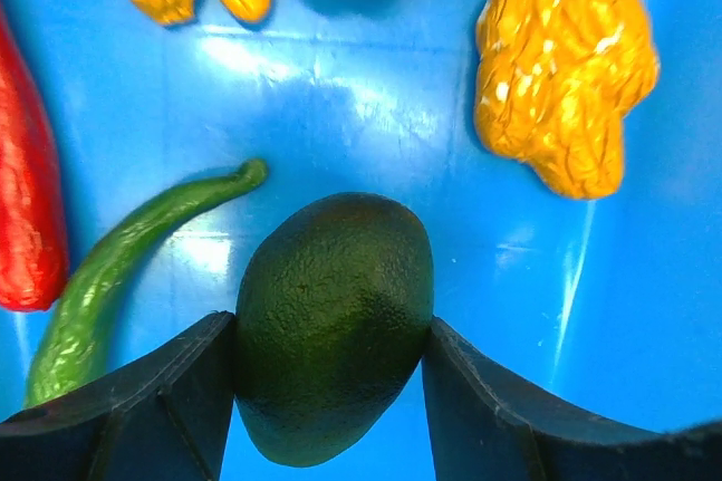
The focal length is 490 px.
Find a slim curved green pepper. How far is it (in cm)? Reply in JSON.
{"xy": [70, 359], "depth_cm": 17.9}
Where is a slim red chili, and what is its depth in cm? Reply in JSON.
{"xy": [11, 188], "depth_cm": 16.3}
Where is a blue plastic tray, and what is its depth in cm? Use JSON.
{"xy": [632, 294], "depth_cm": 19.0}
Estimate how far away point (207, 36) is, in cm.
17.3
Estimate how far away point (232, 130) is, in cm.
18.4
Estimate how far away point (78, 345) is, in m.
0.178
